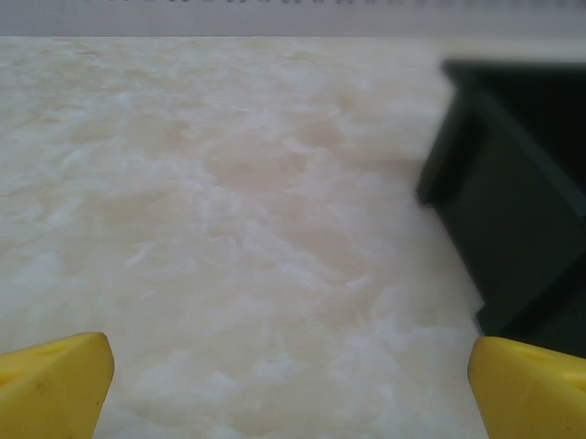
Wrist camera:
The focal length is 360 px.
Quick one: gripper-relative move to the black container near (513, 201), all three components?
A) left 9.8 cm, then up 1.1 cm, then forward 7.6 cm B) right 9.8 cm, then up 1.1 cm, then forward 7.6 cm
B)
